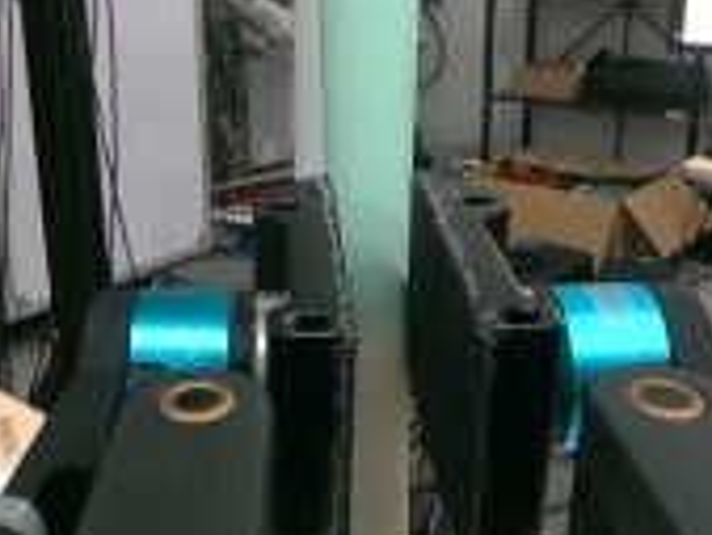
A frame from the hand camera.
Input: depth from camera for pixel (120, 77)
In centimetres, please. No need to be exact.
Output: 231 centimetres.
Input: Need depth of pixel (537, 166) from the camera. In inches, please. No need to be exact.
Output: Looks like 112 inches.
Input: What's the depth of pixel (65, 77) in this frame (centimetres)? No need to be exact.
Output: Roughly 136 centimetres from the viewpoint.
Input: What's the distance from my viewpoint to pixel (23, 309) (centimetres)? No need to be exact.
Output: Approximately 219 centimetres.
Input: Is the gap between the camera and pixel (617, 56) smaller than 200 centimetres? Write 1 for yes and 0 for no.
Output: 0
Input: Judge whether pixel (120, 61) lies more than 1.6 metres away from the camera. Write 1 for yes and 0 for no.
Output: 1
